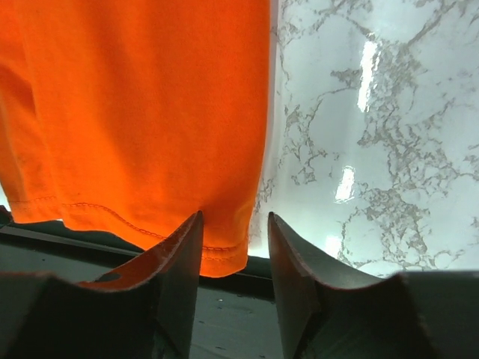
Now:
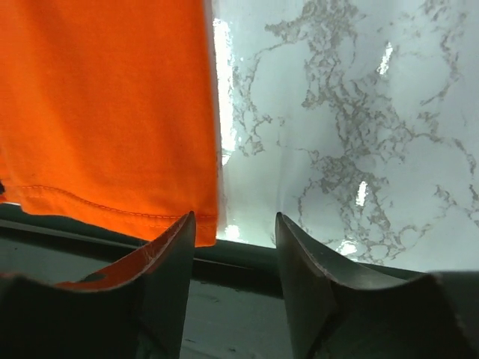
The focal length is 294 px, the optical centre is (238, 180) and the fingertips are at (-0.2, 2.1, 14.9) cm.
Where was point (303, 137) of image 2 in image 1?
[355, 171]
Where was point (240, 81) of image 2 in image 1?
[300, 119]
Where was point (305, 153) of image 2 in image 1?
[355, 185]
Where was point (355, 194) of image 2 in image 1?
[397, 221]
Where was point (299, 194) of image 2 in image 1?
[344, 220]
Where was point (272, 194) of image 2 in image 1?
[318, 219]
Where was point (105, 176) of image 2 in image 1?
[153, 198]
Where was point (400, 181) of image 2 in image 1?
[441, 212]
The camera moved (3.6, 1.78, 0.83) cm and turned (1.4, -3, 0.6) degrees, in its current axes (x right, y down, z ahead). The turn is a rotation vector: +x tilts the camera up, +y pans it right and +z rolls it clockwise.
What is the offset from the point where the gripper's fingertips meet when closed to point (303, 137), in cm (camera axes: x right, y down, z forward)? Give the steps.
In image 1: (355, 171)
Lens distortion: small
Corrected for the turn = (355, 171) rotated by (-1.4, 3, -0.6) degrees = (373, 177)
Disparity in x = 373 - 303 = 70 px
Pixels from centre = 373 - 238 = 135 px
Depth = (focal length * move right - pixels from centre * move ahead) / disparity = (294 * 3.6 - 135 * 0.83) / 70 = (1058.4 - 112.05) / 70 = 946.35 / 70 = 13.5 cm
Right of the camera = (x - centre x) * depth / focal length = (303 - 238) * 13.5 / 294 = 3.0 cm
Down from the camera = (y - centre y) * depth / focal length = (137 - 180) * 13.5 / 294 = -2.0 cm
Offset = (right, down, depth) - fingertips = (3.0, -2.0, 13.5) - (-0.2, 2.1, 14.9) = (3.2, -4.1, -1.4) cm
Between the fingers? no
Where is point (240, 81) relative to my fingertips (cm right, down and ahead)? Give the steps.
In image 1: (300, 119)
Lens distortion: small
Corrected for the turn = (300, 119) rotated by (-1.4, 3, -0.6) degrees = (315, 125)
Disparity in x = 315 - 240 = 75 px
Pixels from centre = 315 - 238 = 77 px
Depth = (focal length * move right - pixels from centre * move ahead) / disparity = (294 * 3.6 - 77 * 0.83) / 75 = (1058.4 - 63.91) / 75 = 994.49 / 75 = 13.3 cm
Right of the camera = (x - centre x) * depth / focal length = (240 - 238) * 13.3 / 294 = 0.1 cm
Down from the camera = (y - centre y) * depth / focal length = (81 - 180) * 13.3 / 294 = -4.5 cm
Offset = (right, down, depth) - fingertips = (0.1, -4.5, 13.3) - (-0.2, 2.1, 14.9) = (0.3, -6.6, -1.6) cm
Between the fingers? no
